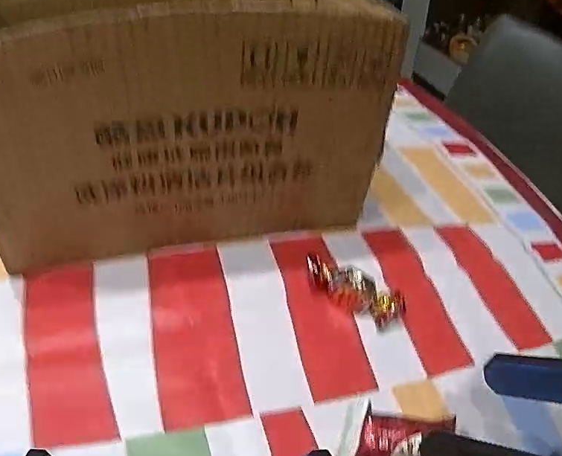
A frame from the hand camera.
Seen from the camera, the spot at (482,402) lies at a depth of 23 centimetres.
Relative to the camera, the spot at (490,176) sits at a depth of 43 centimetres.
In the depth comparison of the spot at (295,367) and the spot at (139,448), the closer one is the spot at (139,448).
Between the spot at (349,71) and the spot at (23,148), the greater distance from the camera belongs to the spot at (349,71).
The picture puts the spot at (394,376) at a depth of 23 centimetres.
The estimated distance from the spot at (139,448) to the spot at (394,376) is 14 centimetres.
The spot at (490,176) lies at a distance from the spot at (482,402) of about 27 centimetres.
